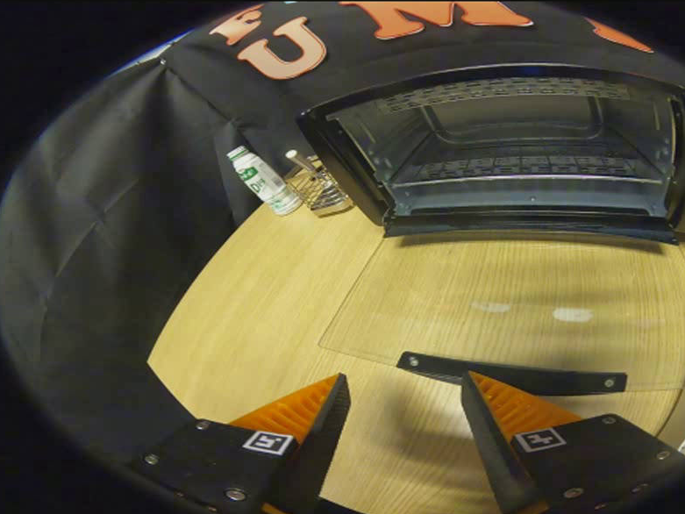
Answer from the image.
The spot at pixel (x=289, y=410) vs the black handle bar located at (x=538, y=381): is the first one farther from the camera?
Nope.

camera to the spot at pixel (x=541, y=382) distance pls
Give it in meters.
~0.127 meters.

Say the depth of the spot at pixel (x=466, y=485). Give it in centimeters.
~10.8 centimeters.

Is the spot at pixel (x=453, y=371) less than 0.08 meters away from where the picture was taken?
Nope.

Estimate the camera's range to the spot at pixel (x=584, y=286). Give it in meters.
~0.148 meters.

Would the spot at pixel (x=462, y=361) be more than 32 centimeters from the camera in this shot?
Nope.

